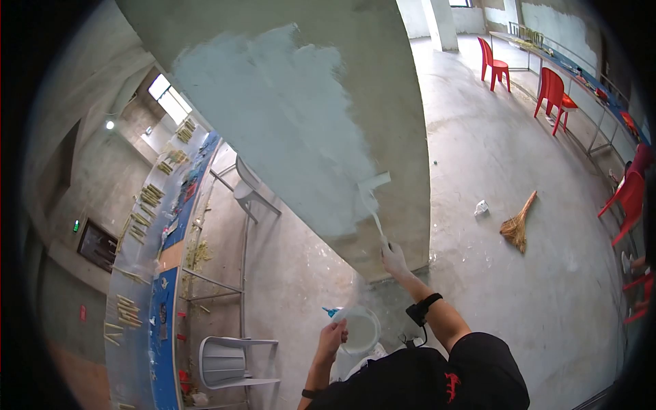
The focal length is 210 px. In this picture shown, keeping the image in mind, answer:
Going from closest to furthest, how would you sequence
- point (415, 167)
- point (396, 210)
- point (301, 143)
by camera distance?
point (301, 143), point (415, 167), point (396, 210)

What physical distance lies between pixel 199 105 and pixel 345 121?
1.164 feet

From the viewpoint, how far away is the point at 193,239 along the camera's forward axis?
275.2 cm

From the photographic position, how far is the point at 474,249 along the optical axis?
1.376 m

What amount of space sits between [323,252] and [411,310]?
1.420 metres

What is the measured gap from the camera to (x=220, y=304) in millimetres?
1942

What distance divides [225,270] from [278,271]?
2.553ft

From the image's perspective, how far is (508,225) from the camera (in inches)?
52.08

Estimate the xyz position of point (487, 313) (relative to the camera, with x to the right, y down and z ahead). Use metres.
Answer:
(1.067, 0.697, 1.114)

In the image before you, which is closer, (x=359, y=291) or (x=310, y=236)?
(x=359, y=291)

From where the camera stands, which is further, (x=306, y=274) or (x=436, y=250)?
(x=306, y=274)

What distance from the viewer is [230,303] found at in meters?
1.900

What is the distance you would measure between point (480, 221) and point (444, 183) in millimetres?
497

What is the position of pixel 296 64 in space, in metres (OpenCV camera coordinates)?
(-0.086, -0.305, 0.332)

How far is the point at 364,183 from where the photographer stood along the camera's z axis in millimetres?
642

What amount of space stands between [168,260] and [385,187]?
1.820 m

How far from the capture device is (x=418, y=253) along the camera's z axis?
121.4cm

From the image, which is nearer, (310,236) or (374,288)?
(374,288)

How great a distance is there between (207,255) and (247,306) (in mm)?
1155

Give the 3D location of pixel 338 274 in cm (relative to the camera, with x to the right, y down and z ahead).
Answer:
(-1.4, 47.8, 171.7)

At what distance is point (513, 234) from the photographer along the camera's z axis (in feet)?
4.146

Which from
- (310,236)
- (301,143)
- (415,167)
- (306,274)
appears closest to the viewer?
(301,143)

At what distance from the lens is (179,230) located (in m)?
1.533
